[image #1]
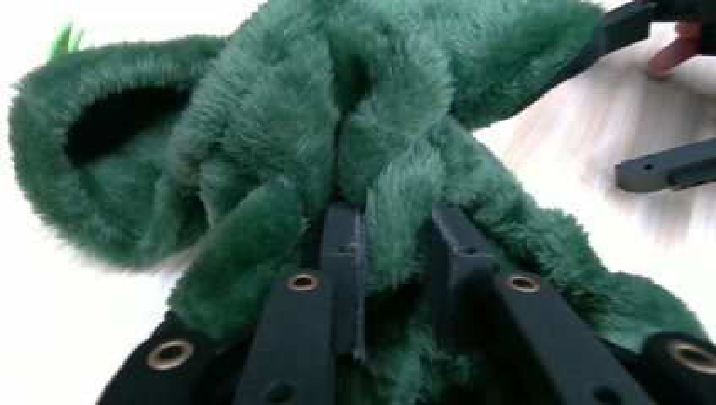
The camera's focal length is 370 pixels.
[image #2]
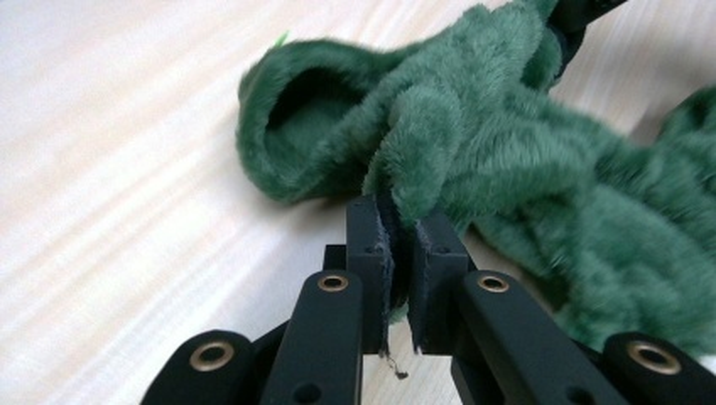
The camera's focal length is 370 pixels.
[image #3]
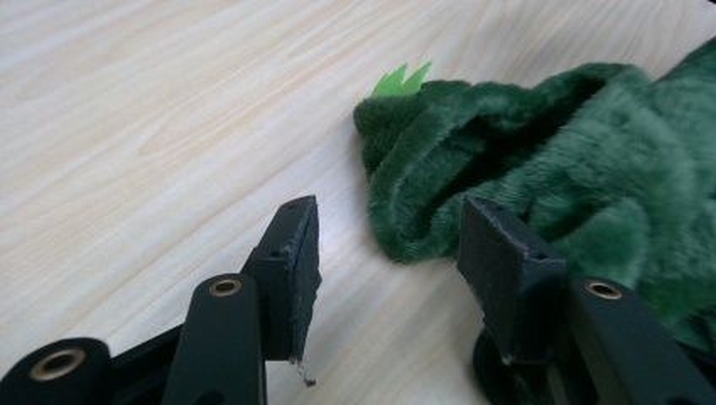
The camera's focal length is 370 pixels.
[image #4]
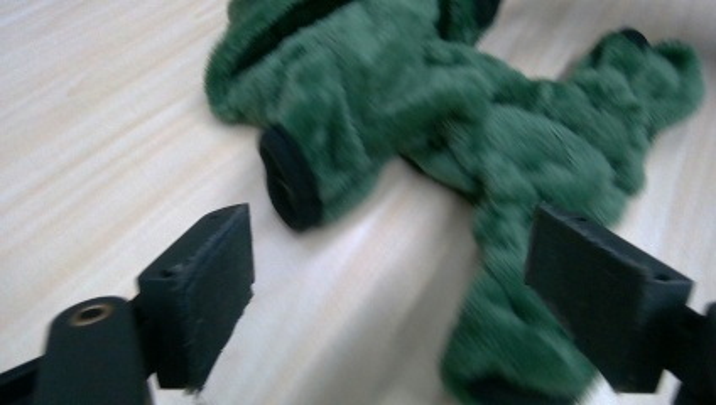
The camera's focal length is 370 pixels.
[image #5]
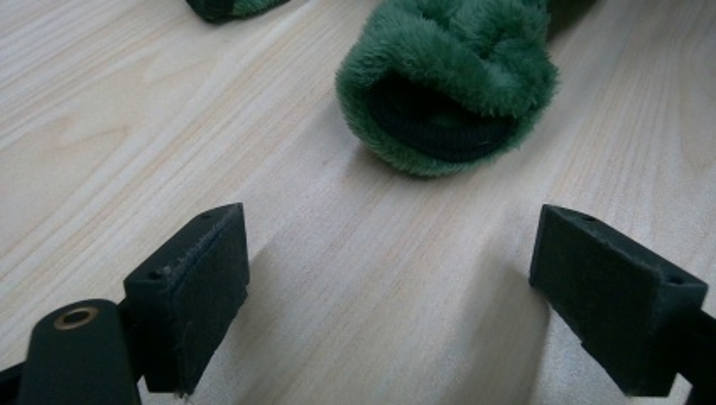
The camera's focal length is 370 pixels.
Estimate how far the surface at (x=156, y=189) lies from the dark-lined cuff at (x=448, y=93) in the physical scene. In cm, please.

The distance of the dark-lined cuff at (x=448, y=93) from the surface at (x=156, y=189) is about 9.4 cm.

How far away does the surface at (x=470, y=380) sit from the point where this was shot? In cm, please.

The photo places the surface at (x=470, y=380) at a depth of 9.1 cm.

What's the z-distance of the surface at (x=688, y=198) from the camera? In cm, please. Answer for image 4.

The depth of the surface at (x=688, y=198) is 19.4 cm.

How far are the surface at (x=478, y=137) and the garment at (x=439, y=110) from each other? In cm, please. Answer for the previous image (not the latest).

Measured point to point, the surface at (x=478, y=137) and the garment at (x=439, y=110) are 2.2 cm apart.

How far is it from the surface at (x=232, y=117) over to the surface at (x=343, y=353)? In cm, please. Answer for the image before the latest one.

In the real scene, the surface at (x=232, y=117) and the surface at (x=343, y=353) are separated by 13.8 cm, point to point.

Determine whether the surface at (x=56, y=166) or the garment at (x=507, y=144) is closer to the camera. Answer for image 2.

For the surface at (x=56, y=166) versus the garment at (x=507, y=144), closer to the camera is the garment at (x=507, y=144).

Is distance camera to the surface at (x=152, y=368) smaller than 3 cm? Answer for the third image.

Nope

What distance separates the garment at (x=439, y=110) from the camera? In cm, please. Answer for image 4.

Measured from the camera, the garment at (x=439, y=110) is 15.9 cm away.

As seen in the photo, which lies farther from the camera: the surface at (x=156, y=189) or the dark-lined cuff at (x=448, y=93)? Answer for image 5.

In terms of distance to the camera, between the surface at (x=156, y=189) and the dark-lined cuff at (x=448, y=93) the larger belongs to the surface at (x=156, y=189).

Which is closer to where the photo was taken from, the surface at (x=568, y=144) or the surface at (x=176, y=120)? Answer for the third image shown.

Measured from the camera, the closer of the surface at (x=568, y=144) and the surface at (x=176, y=120) is the surface at (x=568, y=144).

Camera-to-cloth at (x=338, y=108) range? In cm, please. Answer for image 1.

The estimated depth of the cloth at (x=338, y=108) from the camera is 9.1 cm.

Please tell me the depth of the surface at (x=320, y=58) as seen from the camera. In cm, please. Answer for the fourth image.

The depth of the surface at (x=320, y=58) is 15.6 cm.

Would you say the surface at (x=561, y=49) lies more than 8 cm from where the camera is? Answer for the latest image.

Yep

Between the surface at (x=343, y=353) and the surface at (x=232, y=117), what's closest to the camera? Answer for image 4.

The surface at (x=343, y=353) and the surface at (x=232, y=117) differ in depth, and the closer of them is the surface at (x=343, y=353).

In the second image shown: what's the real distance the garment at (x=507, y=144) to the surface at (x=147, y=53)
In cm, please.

From the garment at (x=507, y=144) to the surface at (x=147, y=53) it is 24.0 cm.

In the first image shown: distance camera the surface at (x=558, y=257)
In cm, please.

The surface at (x=558, y=257) has a depth from the camera of 8.5 cm.

